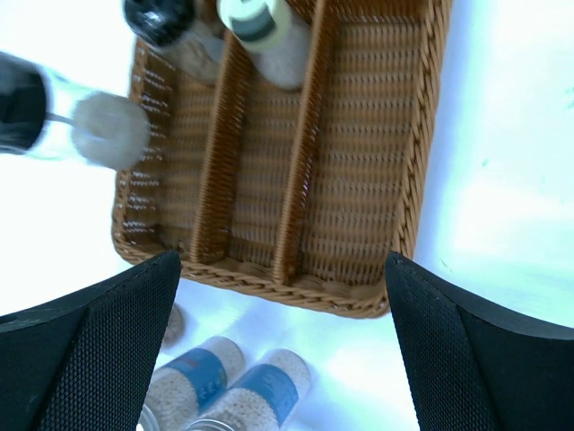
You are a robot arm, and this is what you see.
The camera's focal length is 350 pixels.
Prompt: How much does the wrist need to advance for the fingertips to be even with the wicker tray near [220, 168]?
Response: 17.2 centimeters

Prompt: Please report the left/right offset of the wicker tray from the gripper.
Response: 6.8 centimeters left

